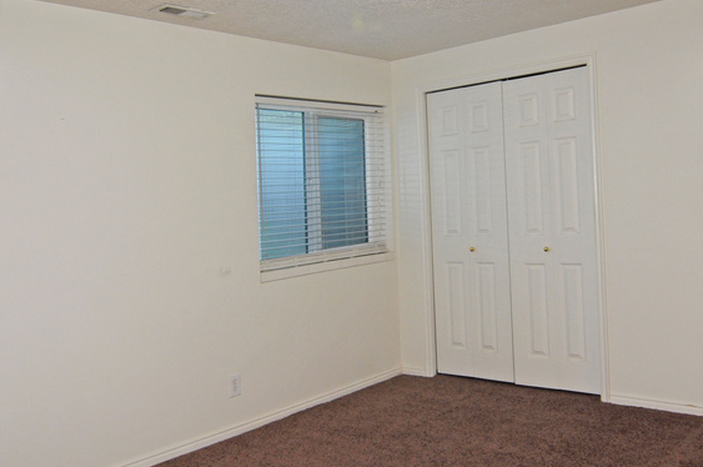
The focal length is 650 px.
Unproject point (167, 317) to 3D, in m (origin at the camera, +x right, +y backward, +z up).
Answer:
(-0.98, -3.61, -0.45)

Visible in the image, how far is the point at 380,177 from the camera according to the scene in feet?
15.9

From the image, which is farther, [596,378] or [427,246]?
[427,246]

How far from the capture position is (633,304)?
3739 mm

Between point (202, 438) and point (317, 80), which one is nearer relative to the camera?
point (202, 438)

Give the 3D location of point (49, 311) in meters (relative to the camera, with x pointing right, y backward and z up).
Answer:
(-1.41, -3.18, -0.36)

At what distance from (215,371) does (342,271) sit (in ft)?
3.77

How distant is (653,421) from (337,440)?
5.77ft

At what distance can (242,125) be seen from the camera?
396 cm

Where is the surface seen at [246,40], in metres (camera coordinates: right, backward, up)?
(-0.63, -3.99, 1.18)

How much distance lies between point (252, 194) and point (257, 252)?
1.18 feet

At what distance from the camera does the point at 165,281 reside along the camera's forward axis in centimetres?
360

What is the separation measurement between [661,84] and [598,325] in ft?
4.90

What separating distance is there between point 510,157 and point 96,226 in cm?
258

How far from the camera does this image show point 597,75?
3795mm

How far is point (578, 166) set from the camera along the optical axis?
13.1ft

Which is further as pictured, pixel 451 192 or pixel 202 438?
pixel 451 192

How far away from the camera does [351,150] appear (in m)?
4.72

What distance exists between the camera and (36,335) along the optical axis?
3140 millimetres

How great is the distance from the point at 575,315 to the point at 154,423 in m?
2.56

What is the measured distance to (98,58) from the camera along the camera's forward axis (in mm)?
3346
